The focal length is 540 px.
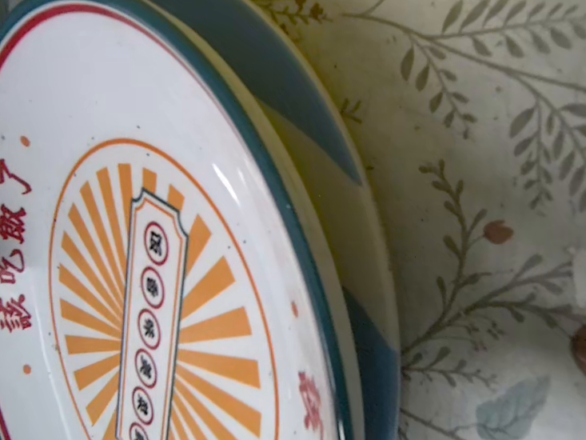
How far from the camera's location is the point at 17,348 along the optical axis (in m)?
0.236

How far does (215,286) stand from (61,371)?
10.8 cm

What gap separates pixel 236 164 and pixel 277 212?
0.019 m

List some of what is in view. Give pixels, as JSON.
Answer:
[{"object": "blue-white striped plate", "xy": [284, 45]}]

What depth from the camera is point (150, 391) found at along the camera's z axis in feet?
0.603

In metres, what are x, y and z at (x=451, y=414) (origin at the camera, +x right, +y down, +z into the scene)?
(0.042, 0.048, 0.137)

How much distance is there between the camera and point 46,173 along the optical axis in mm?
204

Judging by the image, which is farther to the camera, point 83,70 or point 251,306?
point 83,70

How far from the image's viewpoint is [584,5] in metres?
0.102

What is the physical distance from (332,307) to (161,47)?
0.232 ft

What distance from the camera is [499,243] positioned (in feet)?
0.398

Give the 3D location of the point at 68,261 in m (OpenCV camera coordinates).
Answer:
(-0.080, 0.014, 0.210)

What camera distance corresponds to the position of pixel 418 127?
131mm

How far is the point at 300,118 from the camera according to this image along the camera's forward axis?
0.422 feet

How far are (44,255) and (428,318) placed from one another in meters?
0.152

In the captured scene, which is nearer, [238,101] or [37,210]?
[238,101]

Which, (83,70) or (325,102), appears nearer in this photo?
(325,102)

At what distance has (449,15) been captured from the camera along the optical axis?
0.399 ft
